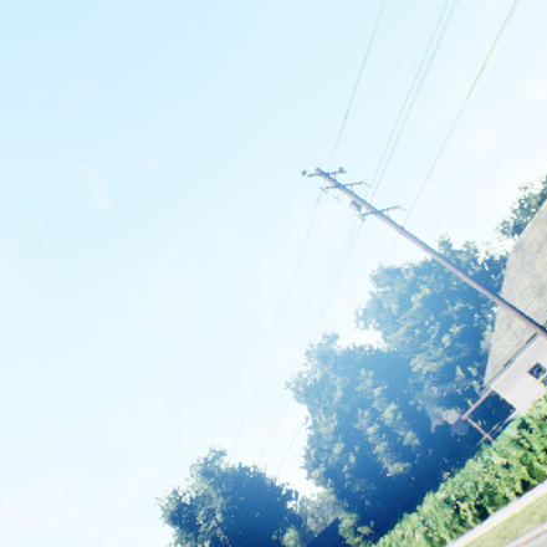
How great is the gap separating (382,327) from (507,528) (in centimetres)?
4611

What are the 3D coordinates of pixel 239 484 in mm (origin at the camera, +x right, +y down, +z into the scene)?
(-4436, 28412, 50774)

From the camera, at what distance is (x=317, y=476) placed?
39.9 metres

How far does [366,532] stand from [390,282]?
3159 cm

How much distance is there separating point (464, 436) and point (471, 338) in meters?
14.6

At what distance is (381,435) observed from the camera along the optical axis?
4550 centimetres

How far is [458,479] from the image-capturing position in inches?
545

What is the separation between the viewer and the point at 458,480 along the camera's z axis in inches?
582

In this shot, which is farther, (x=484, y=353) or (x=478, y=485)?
(x=484, y=353)

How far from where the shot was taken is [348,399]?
55.3m

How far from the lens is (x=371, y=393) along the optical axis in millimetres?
51471

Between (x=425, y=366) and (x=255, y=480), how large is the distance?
28.5 metres

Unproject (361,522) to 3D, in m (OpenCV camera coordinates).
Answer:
(8.89, 25.11, 36.85)

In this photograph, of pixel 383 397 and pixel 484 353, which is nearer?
pixel 484 353

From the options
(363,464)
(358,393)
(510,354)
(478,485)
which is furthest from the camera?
(358,393)

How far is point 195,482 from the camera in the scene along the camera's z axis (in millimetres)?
47959

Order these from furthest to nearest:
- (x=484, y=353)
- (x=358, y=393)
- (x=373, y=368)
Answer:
(x=373, y=368), (x=358, y=393), (x=484, y=353)

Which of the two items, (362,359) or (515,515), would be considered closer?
(515,515)

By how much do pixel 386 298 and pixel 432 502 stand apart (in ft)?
132

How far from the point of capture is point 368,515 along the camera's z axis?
3769cm

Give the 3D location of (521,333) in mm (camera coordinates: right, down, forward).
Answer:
(13190, 3247, 20023)

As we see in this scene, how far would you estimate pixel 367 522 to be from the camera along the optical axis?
36951 mm

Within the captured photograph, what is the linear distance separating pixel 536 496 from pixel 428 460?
120 ft
